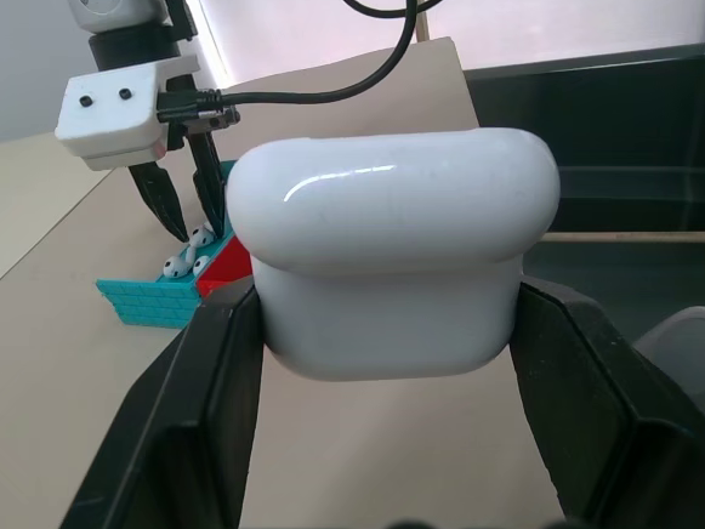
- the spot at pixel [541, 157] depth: 0.07 m.
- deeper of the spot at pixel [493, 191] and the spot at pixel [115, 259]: The spot at pixel [115, 259].
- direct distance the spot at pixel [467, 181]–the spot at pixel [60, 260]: 0.38 m.
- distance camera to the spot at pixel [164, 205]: 0.30 m.
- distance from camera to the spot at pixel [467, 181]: 0.07 m.
